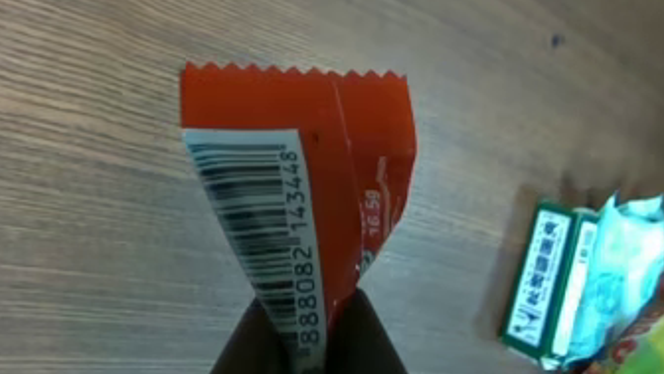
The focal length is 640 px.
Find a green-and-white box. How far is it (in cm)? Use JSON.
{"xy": [538, 323], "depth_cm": 39.7}
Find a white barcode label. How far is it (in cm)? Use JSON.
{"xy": [248, 161], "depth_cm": 8.6}
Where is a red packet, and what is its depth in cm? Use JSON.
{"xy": [301, 141], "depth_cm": 8.9}
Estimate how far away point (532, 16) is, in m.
0.393
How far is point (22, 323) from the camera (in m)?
0.243
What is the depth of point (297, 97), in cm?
9.2
